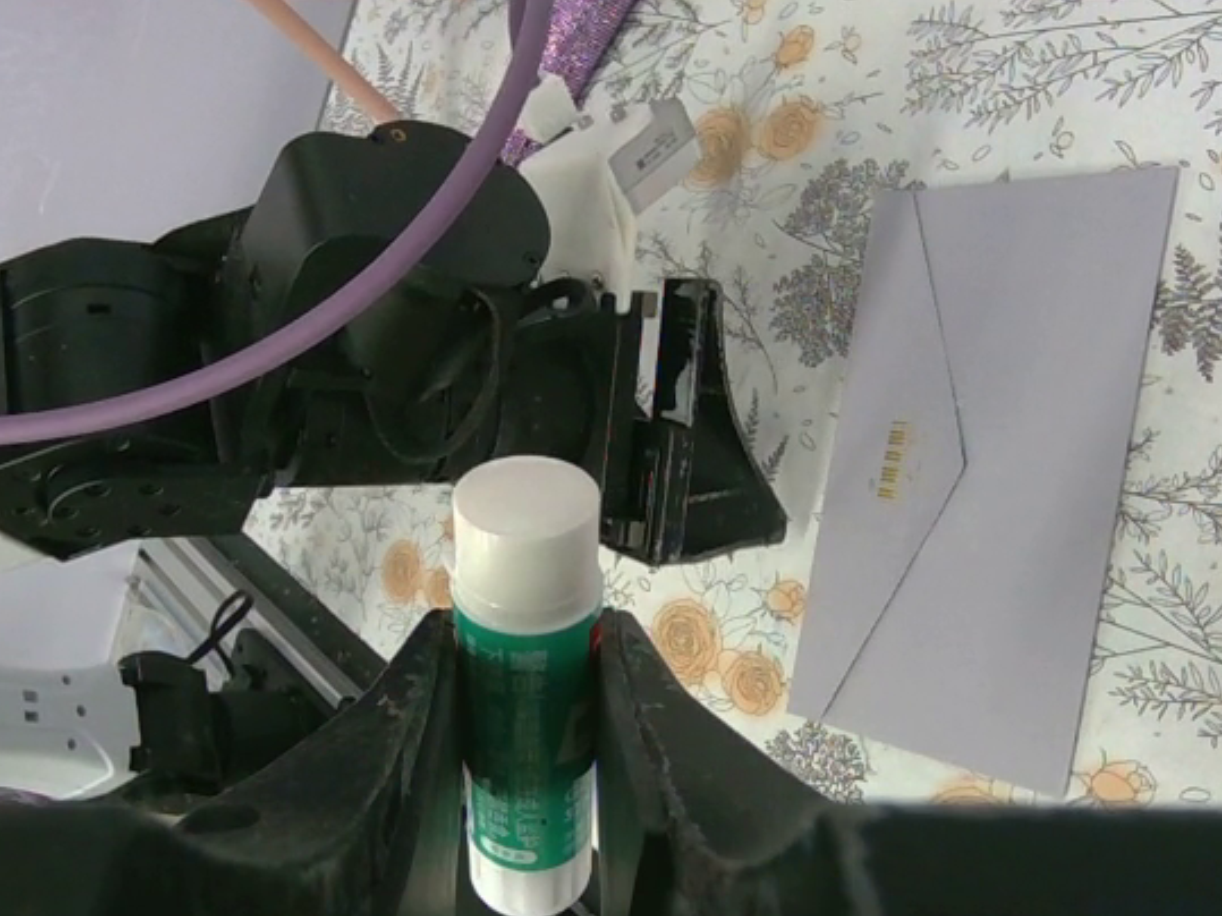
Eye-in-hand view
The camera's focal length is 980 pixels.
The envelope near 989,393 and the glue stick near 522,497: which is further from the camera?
The envelope.
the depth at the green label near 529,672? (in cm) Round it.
About 12 cm.
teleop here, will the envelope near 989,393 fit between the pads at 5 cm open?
Nope.
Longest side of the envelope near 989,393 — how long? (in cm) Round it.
About 22 cm.
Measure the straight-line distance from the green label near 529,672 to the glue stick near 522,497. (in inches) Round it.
About 1 in.
